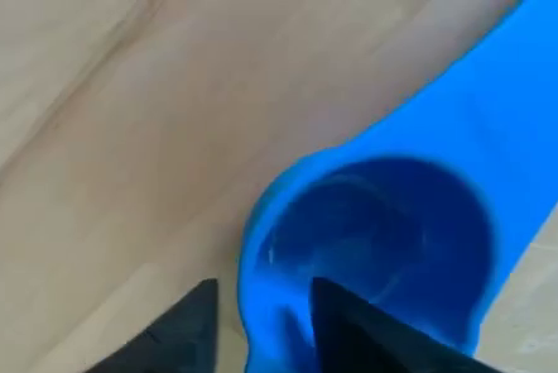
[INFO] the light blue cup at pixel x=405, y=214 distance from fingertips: 0.04 meters
